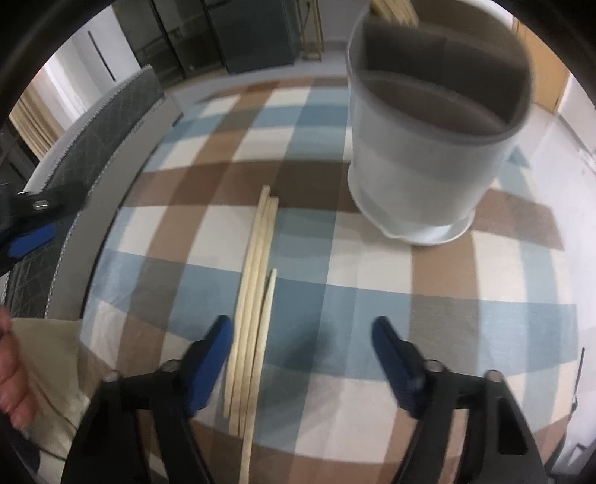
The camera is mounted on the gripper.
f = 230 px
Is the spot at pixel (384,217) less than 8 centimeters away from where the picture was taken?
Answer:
Nope
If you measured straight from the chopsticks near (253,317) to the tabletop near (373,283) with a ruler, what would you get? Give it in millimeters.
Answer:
87 millimeters
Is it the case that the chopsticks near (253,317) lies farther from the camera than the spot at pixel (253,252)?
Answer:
Nope
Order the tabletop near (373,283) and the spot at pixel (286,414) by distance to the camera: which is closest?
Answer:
The spot at pixel (286,414)
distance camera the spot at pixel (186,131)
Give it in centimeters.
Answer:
29 centimeters
